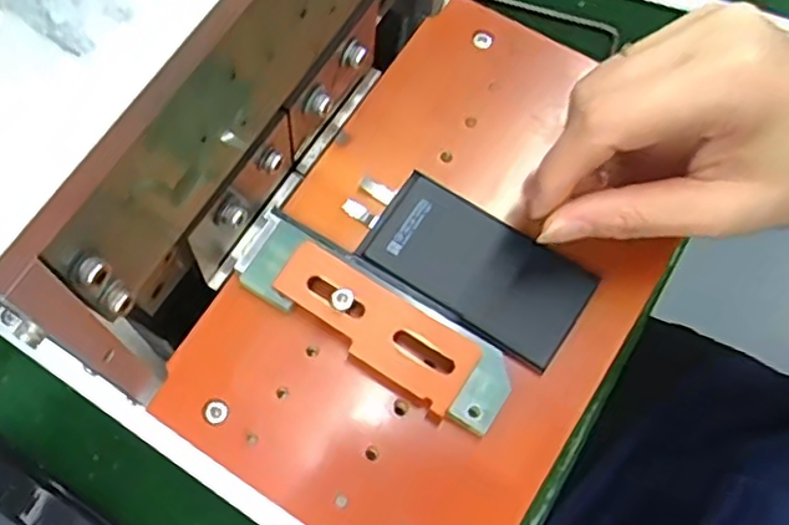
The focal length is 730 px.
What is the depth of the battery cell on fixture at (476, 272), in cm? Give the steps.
Endpoints: (385, 209), (572, 328)
Physical size ~ 8.7 cm
Apparent size = sqrt((572 - 385)**2 + (328 - 209)**2) = 222 px
Depth = focal length * physical size / apparent size = 730 * 8.7 / 222 = 28.6 cm
